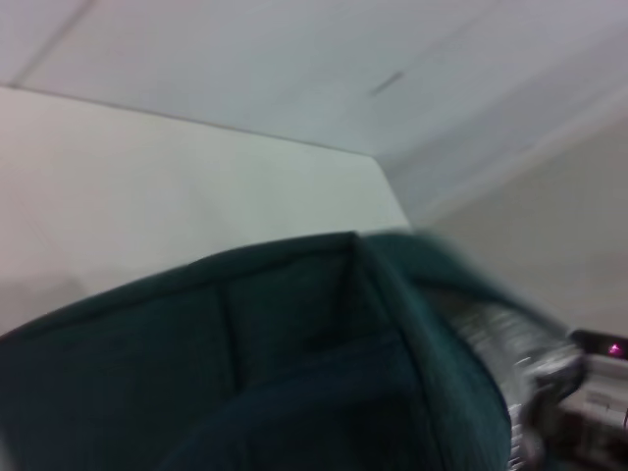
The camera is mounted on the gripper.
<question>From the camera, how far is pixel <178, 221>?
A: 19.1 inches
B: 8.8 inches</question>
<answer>A</answer>
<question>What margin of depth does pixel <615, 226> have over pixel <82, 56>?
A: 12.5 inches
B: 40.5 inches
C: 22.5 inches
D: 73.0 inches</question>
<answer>B</answer>
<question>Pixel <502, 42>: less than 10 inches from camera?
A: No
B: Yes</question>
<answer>A</answer>
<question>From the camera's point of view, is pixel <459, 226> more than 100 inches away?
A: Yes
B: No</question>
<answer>B</answer>
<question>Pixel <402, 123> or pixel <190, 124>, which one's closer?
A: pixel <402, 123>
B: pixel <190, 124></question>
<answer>B</answer>
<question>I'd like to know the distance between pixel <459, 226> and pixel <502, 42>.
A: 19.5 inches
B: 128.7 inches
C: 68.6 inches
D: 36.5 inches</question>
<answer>D</answer>
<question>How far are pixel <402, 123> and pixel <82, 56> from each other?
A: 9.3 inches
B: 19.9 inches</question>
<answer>B</answer>
